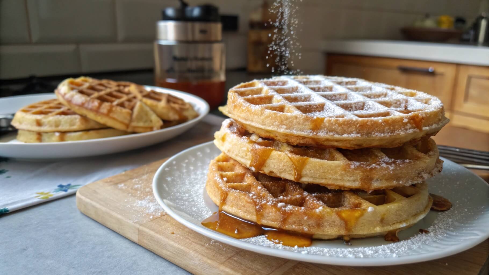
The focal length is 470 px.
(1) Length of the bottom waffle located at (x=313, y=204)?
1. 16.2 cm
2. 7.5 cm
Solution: 1
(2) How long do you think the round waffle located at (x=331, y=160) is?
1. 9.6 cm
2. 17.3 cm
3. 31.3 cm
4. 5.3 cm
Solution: 2
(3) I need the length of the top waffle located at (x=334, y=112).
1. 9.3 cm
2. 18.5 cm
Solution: 2
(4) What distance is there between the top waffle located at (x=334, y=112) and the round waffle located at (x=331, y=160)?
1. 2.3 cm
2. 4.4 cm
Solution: 2
